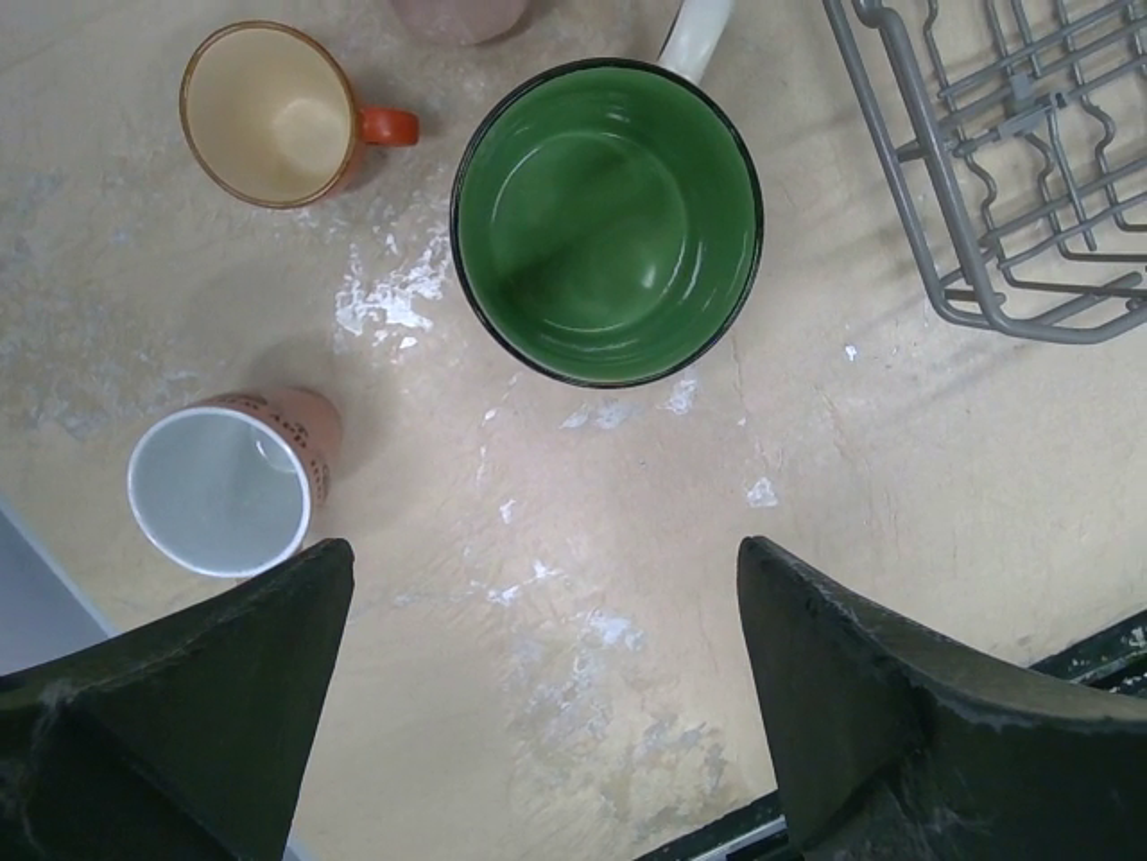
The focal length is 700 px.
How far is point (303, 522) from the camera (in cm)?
26.8
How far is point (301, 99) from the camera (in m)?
0.304
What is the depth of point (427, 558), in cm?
36.9
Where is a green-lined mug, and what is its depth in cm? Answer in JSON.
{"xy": [606, 210], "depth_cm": 31.8}
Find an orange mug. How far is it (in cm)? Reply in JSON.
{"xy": [276, 126], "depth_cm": 30.7}
